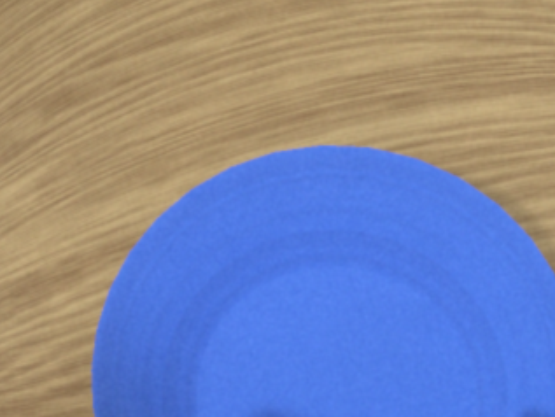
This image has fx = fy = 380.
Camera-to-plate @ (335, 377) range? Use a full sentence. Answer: From the viewpoint of this photo, the plate @ (335, 377) is 5.2 inches away.
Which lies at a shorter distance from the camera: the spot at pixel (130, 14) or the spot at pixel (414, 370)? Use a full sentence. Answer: Looking at the spot at pixel (130, 14) and the spot at pixel (414, 370), the camera sits closer to the spot at pixel (414, 370).
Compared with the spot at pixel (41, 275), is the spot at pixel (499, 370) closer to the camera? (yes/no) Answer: Yes
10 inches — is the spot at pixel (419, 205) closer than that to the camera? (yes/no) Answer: Yes
